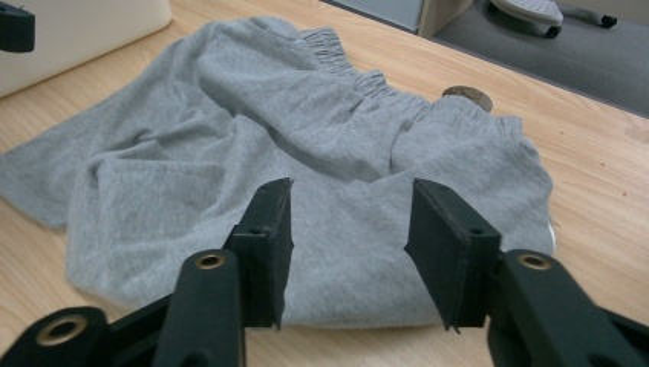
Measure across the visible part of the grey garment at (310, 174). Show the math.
True size ≈ 38.5 cm
Endpoints: (28, 143), (547, 200)
Apparent size = √((547 − 28)² + (200 − 143)²) = 522 px
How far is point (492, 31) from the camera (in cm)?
163.5
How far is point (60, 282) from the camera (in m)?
0.211
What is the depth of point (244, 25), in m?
0.329
